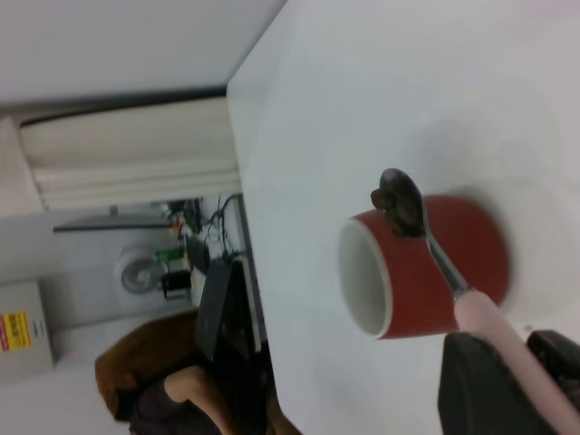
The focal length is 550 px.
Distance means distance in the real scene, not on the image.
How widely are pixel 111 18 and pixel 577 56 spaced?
512 millimetres

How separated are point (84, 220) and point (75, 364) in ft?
4.304

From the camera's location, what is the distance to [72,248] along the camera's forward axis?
2.916 m

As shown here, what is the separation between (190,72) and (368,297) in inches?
23.82

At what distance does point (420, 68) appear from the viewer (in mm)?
407

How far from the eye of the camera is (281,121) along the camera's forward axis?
2.361 ft

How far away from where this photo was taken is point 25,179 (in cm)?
91.9

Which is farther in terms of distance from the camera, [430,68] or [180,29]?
[180,29]

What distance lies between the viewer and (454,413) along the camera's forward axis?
0.377 ft

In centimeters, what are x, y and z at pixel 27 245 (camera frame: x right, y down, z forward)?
(-132.4, 11.7, 286.0)

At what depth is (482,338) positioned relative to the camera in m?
0.120

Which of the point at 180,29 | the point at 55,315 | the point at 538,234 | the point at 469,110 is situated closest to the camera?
the point at 538,234

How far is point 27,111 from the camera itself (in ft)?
3.185

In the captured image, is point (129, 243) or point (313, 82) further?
point (129, 243)

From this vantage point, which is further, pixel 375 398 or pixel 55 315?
pixel 55 315

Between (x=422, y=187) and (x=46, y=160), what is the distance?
2.331 feet

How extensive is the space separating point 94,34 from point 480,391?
26.81 inches

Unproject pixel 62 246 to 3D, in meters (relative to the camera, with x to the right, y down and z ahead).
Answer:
(-1.162, 0.129, 2.904)

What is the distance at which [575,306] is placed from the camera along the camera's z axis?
0.310 meters

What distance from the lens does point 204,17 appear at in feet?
2.170

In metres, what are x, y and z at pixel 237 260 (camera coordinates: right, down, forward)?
(-0.124, 0.100, 1.436)

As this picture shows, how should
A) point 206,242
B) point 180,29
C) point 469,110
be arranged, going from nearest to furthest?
1. point 469,110
2. point 180,29
3. point 206,242

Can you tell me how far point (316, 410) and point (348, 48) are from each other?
0.516 m
